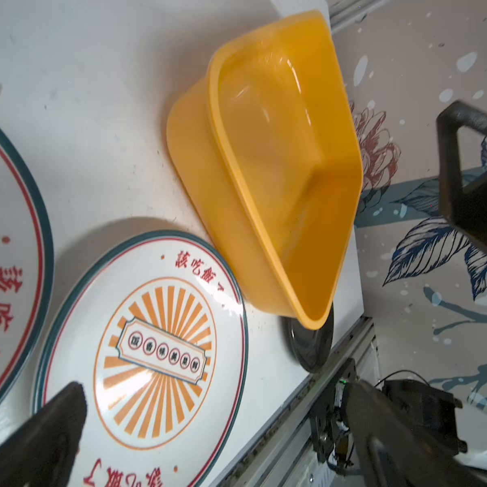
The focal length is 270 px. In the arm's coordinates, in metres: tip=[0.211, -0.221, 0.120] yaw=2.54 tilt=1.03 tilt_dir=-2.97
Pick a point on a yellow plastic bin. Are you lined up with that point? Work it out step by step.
Yellow plastic bin: pixel (262, 141)
Spot straight below the gripper: (80, 351)
Gap right in the picture ≈ 0.211 m
Gap up in the picture ≈ 0.210 m
Picture right, in the arm's axes = (cos(yaw), sin(yaw)) = (cos(2.54), sin(2.54)) = (-0.824, 0.566)
Picture up, in the arm's axes = (-sin(yaw), cos(yaw)) = (-0.566, -0.824)
Move = gap right * picture right + gap up * picture up = 0.211 * (-0.824, 0.566) + 0.210 * (-0.566, -0.824) = (-0.293, -0.054) m
Target = tip + move = (0.211, -0.221) + (-0.293, -0.054) = (-0.082, -0.275) m
Length of the move = sqrt((-0.293)^2 + (-0.054)^2) = 0.298 m
Lined up (within 0.02 m)? 0.298 >= 0.02, so no
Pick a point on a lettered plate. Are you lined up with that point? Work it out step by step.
Lettered plate: pixel (148, 337)
Spot straight below the gripper: (80, 351)
Gap right in the picture ≈ 0.051 m
Gap up in the picture ≈ 0.001 m
Picture right, in the arm's axes = (cos(yaw), sin(yaw)) = (cos(2.54), sin(2.54)) = (-0.824, 0.566)
Picture up, in the arm's axes = (-sin(yaw), cos(yaw)) = (-0.566, -0.824)
Move = gap right * picture right + gap up * picture up = 0.051 * (-0.824, 0.566) + 0.001 * (-0.566, -0.824) = (-0.043, 0.028) m
Target = tip + move = (0.211, -0.221) + (-0.043, 0.028) = (0.168, -0.193) m
Length of the move = sqrt((-0.043)^2 + 0.028^2) = 0.051 m
Lined up (within 0.02 m)? 0.051 >= 0.02, so no
